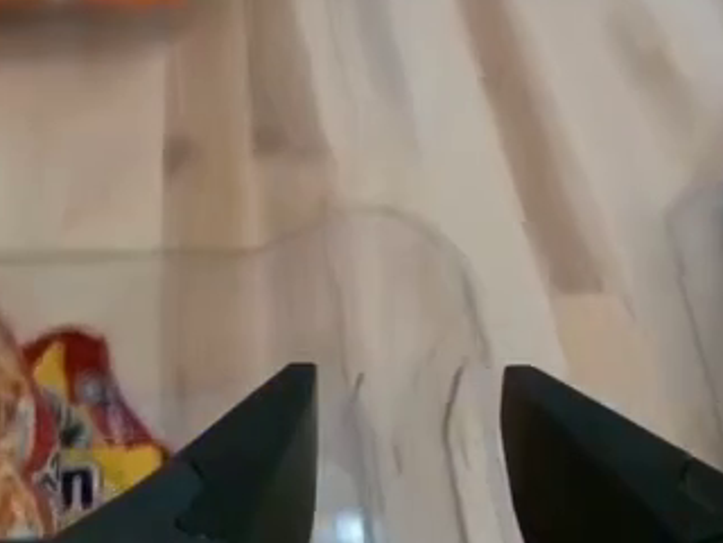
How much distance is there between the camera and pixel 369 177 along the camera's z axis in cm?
36.3

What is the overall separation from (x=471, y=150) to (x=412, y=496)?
184 mm

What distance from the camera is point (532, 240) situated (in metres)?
0.36

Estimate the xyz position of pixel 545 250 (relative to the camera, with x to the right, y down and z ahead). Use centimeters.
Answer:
(8.7, -1.0, 35.4)

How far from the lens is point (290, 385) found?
9.7 cm

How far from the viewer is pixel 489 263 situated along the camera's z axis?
34.4 cm

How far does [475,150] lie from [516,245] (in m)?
0.06

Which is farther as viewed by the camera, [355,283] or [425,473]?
[355,283]

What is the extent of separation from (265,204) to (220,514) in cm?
28.8

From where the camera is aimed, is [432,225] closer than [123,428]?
No

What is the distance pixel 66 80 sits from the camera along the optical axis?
370 millimetres

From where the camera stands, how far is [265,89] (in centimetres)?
38.6

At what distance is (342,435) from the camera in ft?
0.94

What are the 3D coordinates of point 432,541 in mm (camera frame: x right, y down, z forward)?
(26, 98, 269)

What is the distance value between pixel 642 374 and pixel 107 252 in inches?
9.35

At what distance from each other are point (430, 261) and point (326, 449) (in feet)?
0.34

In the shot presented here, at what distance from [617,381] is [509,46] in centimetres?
21.4

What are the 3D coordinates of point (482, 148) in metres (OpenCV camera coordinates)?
(0.062, -0.064, 0.385)

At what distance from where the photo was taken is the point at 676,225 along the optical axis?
0.37 metres

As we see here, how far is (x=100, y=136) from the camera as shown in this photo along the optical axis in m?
0.35

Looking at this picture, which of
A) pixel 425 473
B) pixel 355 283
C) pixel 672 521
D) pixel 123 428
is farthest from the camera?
pixel 355 283

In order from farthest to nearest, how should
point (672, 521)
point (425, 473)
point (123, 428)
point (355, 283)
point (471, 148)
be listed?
point (471, 148)
point (355, 283)
point (425, 473)
point (123, 428)
point (672, 521)

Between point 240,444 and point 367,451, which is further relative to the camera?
point 367,451
